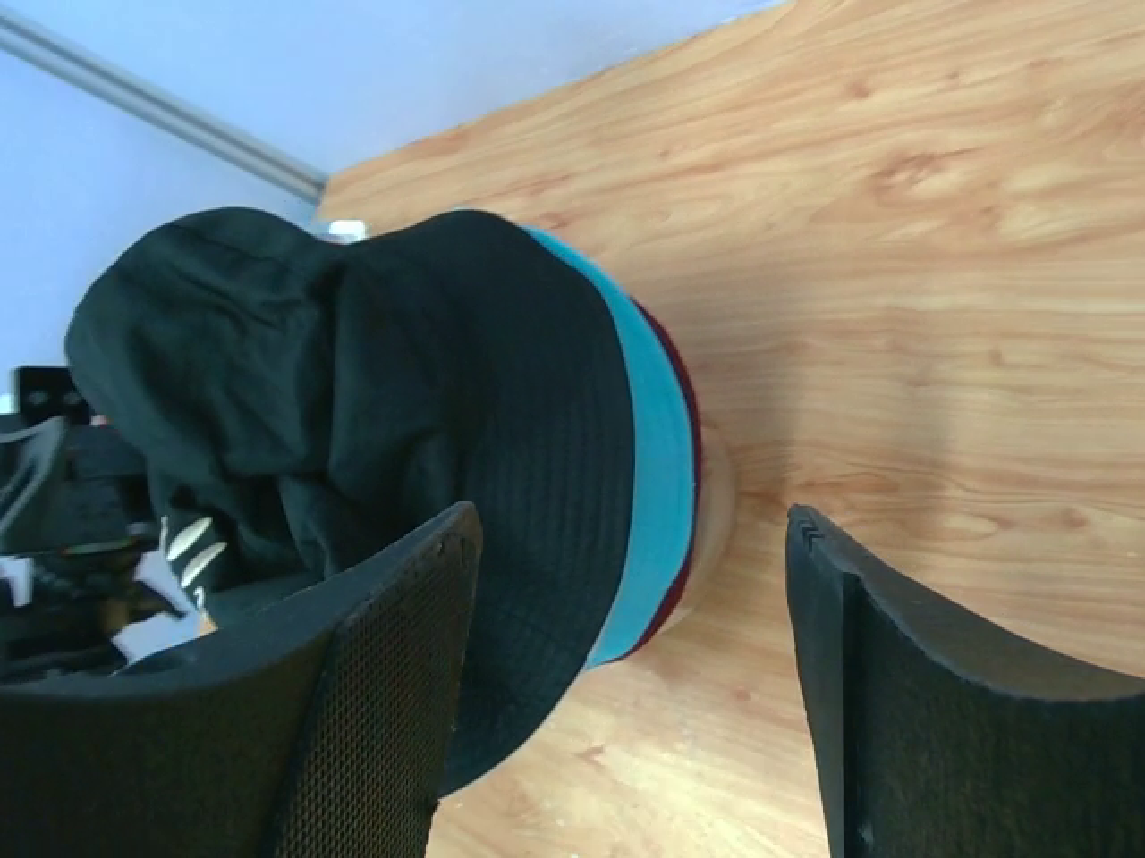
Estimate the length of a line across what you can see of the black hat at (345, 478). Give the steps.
Real size ≈ 19.1 cm
Edges: (206, 597), (591, 269)
Apparent size = √((591 − 206)² + (597 − 269)²) = 506 px
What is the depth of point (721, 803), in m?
0.391
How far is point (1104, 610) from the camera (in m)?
0.309
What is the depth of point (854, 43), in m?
0.468
